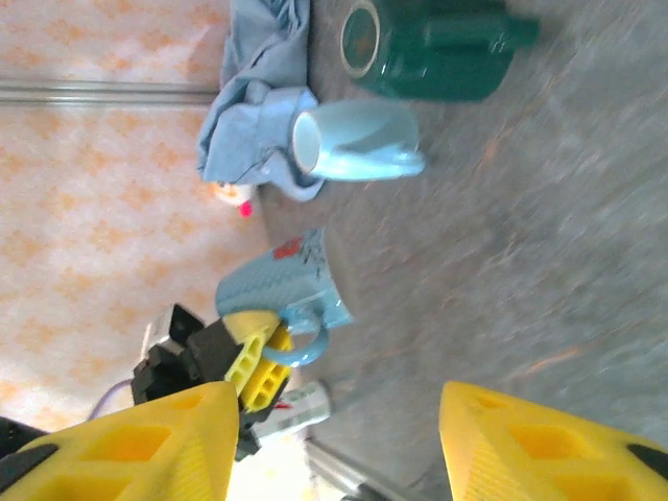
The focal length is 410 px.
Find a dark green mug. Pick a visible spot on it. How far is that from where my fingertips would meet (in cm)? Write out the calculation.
Where the fingertips would meet: at (339, 400), depth ≈ 9.3 cm
Dark green mug: at (413, 49), depth ≈ 26.4 cm
Ahead = object depth - fingertip depth = 26.4 - 9.3 = 17.1 cm
Right of the fingertips ≈ 4.9 cm
Down from the fingertips ≈ -16.4 cm
Straight-line distance = sqrt(ahead^2 + right^2 + down^2) = sqrt(17.1^2 + 4.9^2 + (-16.4)^2) = 24.2 cm
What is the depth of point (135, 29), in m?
0.616
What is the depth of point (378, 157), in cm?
37.0
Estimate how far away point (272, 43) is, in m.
0.536
